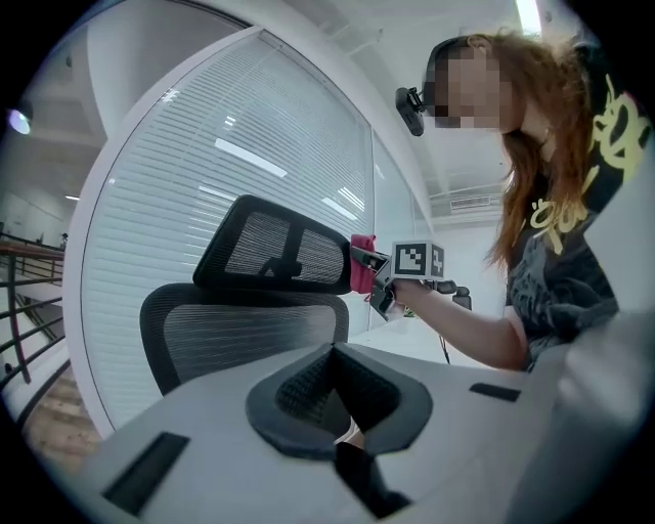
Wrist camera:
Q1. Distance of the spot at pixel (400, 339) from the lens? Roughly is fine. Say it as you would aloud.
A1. Sixty-eight centimetres

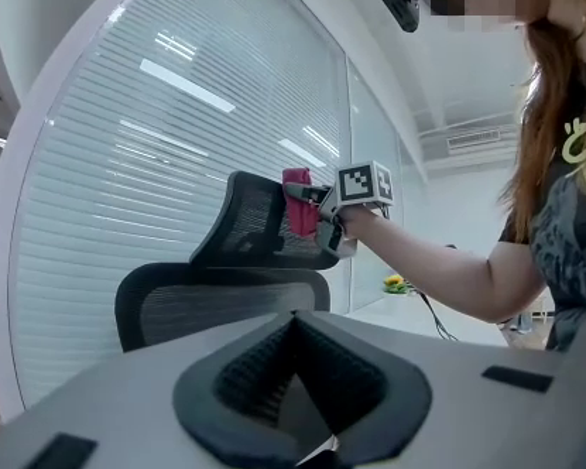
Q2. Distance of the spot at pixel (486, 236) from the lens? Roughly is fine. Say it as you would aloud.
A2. Two hundred ninety centimetres

